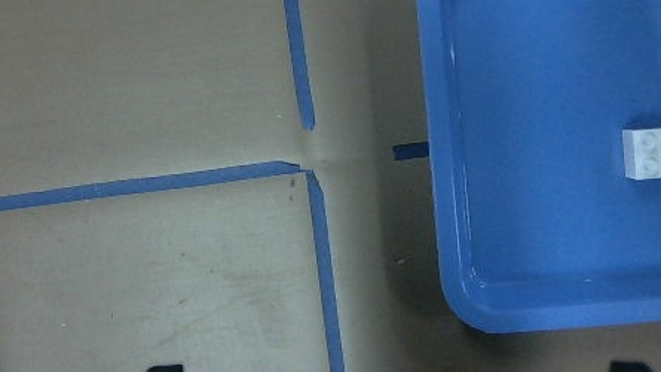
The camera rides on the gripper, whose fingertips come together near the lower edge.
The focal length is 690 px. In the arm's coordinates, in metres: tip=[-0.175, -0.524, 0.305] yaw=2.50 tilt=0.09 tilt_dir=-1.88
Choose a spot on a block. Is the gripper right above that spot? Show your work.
Block: at (655, 156)
Spot straight below the gripper: (379, 197)
Error right in the picture ≈ 0.178 m
Error up in the picture ≈ 0.028 m
Picture right, in the arm's axes = (cos(yaw), sin(yaw)) = (cos(2.50), sin(2.50)) = (-0.801, 0.598)
Picture up, in the arm's axes = (-sin(yaw), cos(yaw)) = (-0.598, -0.801)
Move = error right · picture right + error up · picture up = 0.178 · (-0.801, 0.598) + 0.028 · (-0.598, -0.801) = (-0.159, 0.084) m
New position = tip + move = (-0.175, -0.524) + (-0.159, 0.084) = (-0.334, -0.440) m
Length of the move = √((-0.159)² + 0.084²) = 0.180 m
Lined up (within 0.02 m)? 0.180 ≥ 0.02, so no
